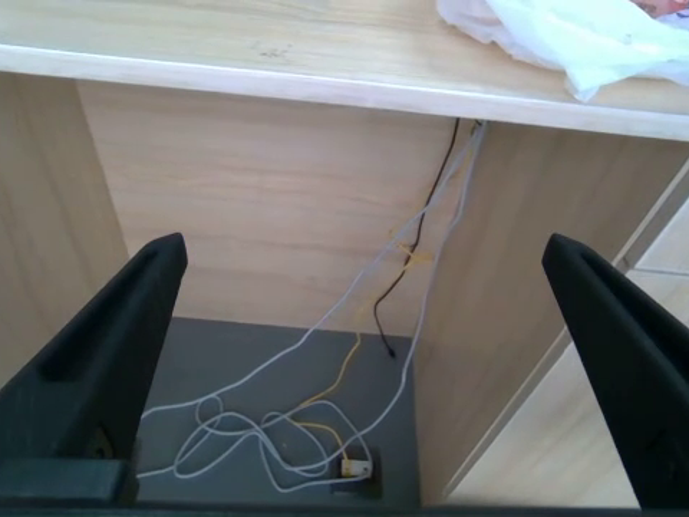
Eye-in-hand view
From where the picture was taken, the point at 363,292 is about 1237 millimeters away.
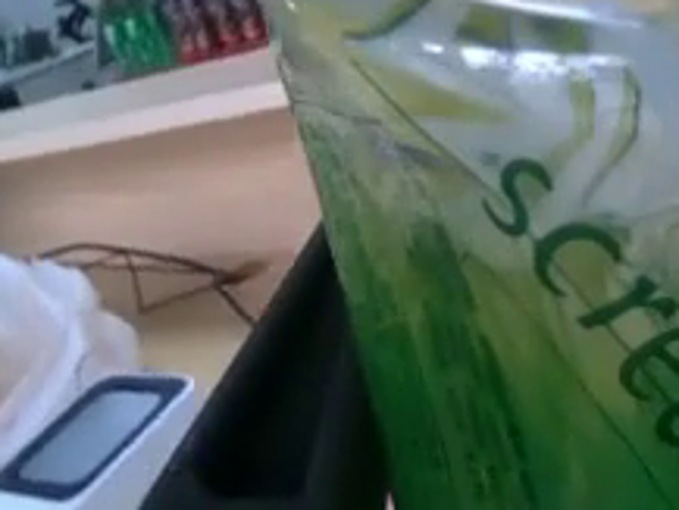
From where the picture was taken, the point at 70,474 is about 584 millimeters away.
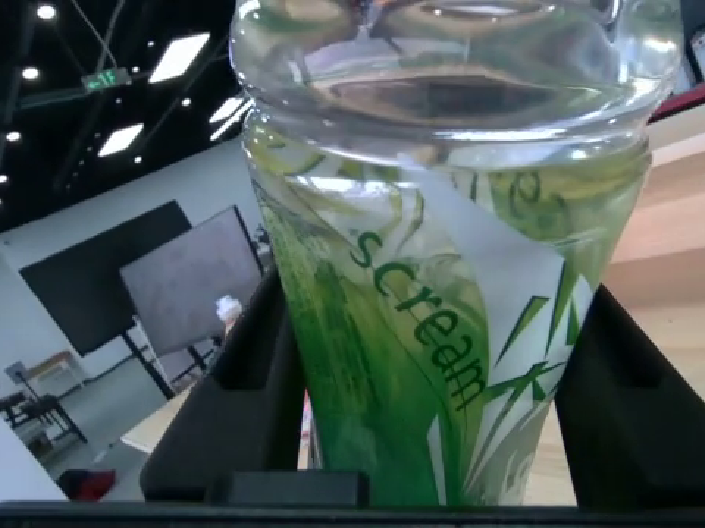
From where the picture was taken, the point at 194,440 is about 72 millimeters away.
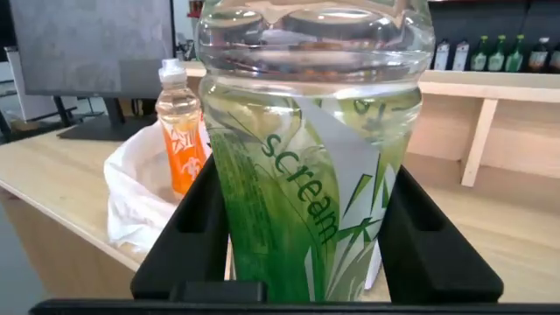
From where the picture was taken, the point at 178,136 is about 454 millimeters away.
